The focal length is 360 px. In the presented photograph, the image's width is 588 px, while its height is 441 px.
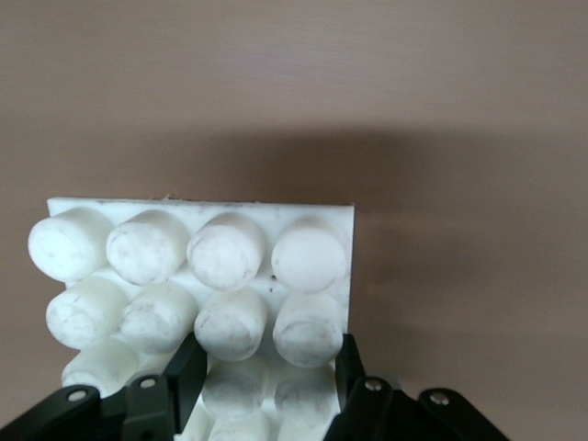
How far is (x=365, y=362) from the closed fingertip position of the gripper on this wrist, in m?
0.043

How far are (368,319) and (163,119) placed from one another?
0.120m

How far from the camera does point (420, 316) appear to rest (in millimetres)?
153

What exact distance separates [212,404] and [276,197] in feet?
0.292

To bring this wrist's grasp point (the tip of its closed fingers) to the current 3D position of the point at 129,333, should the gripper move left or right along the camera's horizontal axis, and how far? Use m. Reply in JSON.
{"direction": "left", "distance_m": 0.057}

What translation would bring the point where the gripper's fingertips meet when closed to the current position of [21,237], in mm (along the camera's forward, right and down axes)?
(1, -118, -52)

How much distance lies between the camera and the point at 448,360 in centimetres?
15.8

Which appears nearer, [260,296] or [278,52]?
[278,52]

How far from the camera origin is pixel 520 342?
15.2 centimetres

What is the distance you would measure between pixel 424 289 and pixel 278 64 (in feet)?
0.351

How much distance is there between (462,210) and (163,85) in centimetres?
12.5

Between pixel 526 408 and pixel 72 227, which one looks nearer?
pixel 72 227

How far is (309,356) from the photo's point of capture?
140 mm

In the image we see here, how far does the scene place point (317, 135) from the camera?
135 millimetres

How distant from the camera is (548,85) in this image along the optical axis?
121 millimetres

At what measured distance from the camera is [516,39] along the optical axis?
11.8cm

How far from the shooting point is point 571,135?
0.125 metres

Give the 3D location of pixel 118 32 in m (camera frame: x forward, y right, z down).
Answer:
(0.132, -0.066, -0.071)

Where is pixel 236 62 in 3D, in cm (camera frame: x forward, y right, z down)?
(13.0, -2.2, -5.9)

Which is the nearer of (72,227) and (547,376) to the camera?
(72,227)

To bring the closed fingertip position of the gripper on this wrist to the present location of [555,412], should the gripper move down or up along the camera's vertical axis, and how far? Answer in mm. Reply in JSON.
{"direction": "down", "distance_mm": 27}

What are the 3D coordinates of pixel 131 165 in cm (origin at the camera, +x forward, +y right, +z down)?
(14.8, -6.9, -2.3)

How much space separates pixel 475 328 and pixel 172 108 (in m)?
0.155

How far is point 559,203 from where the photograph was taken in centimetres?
13.3

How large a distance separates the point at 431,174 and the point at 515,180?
0.102ft
